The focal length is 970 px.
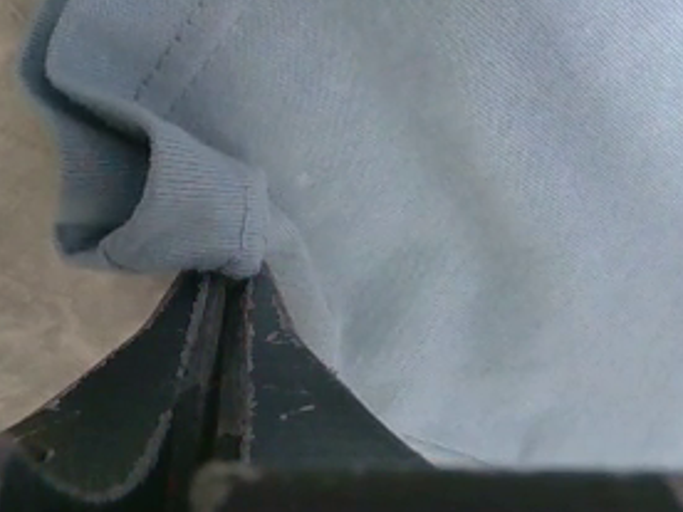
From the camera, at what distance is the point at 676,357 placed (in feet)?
0.680

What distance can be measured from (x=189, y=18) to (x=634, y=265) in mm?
100

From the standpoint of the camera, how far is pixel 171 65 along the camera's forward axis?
0.459 ft

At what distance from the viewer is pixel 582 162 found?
0.170 m

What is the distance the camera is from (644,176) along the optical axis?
0.176 metres

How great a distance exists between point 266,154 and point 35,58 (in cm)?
4.0

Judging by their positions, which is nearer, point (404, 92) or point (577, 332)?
point (404, 92)

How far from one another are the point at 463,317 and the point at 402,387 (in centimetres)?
1.9

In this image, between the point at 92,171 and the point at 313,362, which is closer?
the point at 313,362

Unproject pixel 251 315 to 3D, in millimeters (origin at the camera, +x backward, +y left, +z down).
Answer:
(-116, 11, 7)

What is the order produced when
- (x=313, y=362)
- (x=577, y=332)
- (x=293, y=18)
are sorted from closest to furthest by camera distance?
(x=313, y=362)
(x=293, y=18)
(x=577, y=332)

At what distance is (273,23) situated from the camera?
141 millimetres

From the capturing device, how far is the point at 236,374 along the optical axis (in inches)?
3.85

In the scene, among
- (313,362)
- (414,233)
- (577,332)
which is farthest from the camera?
(577,332)

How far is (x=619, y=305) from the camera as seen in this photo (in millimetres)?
194

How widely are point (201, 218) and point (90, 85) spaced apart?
2.6 cm

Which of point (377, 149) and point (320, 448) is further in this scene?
point (377, 149)

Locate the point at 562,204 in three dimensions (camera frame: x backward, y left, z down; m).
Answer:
(-0.175, -0.039, -0.010)

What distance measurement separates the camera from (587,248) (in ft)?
0.599

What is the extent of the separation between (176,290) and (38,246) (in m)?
0.035

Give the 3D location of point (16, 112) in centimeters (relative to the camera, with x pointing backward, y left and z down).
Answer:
(-13.5, 4.7, -2.1)

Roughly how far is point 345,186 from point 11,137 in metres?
0.055

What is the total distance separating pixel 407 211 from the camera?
0.169 m
